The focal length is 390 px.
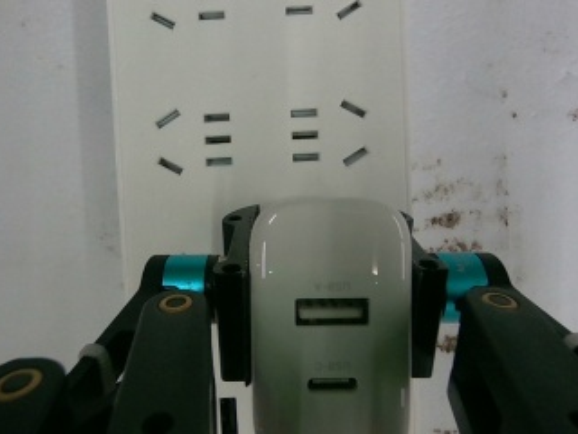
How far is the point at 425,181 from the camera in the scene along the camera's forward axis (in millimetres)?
144

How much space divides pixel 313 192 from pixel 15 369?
81 mm

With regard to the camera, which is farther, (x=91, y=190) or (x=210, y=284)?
(x=91, y=190)

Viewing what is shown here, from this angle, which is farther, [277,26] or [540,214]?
[540,214]

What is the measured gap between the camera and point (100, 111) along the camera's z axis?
0.140 meters

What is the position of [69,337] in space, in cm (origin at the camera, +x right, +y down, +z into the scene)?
(-8.2, 4.5, 14.3)

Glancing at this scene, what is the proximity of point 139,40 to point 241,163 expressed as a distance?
0.152 feet

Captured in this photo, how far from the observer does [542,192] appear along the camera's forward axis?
145 millimetres

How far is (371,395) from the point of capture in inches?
2.97

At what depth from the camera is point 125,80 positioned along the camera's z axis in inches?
4.42

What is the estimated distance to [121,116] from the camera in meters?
0.113

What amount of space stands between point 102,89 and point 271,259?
10.6 cm

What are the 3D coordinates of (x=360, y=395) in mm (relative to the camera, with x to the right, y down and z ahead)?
(14, 34, 75)

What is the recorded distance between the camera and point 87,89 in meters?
0.139

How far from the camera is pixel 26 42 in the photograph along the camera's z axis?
5.43 inches

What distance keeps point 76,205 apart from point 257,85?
82 millimetres

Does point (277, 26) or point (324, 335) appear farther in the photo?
point (277, 26)
